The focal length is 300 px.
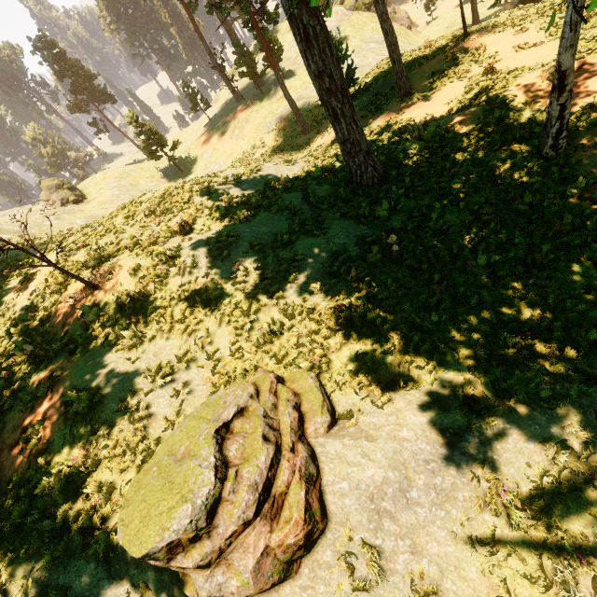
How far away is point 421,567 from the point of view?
4.56m

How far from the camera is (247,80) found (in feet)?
161

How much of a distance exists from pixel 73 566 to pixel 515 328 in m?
9.29

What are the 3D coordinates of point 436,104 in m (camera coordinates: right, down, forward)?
(7.21, -10.20, 15.65)

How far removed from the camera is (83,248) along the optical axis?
1227 cm

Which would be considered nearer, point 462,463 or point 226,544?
point 226,544

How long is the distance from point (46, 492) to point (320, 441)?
5935 mm

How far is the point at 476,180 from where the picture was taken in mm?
9555

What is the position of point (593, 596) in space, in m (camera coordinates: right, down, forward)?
(4.13, 4.17, 4.18)

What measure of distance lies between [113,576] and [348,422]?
15.9ft

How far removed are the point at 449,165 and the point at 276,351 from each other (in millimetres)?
8503

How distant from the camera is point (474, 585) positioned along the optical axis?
447 centimetres

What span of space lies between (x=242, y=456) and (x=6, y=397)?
329 inches

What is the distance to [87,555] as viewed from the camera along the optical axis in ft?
16.9

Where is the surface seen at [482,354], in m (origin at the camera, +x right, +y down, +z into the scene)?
(3.66, 1.12, 5.93)

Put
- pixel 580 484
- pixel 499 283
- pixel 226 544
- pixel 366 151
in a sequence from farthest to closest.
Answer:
pixel 366 151 > pixel 499 283 > pixel 580 484 > pixel 226 544

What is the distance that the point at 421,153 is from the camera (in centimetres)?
1138

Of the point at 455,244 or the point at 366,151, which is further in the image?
the point at 366,151

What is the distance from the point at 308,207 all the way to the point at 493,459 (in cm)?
919

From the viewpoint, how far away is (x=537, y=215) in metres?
8.00

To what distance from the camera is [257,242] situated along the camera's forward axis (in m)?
9.92

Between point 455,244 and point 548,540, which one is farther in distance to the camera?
point 455,244

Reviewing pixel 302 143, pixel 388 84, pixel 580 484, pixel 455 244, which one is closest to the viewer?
pixel 580 484
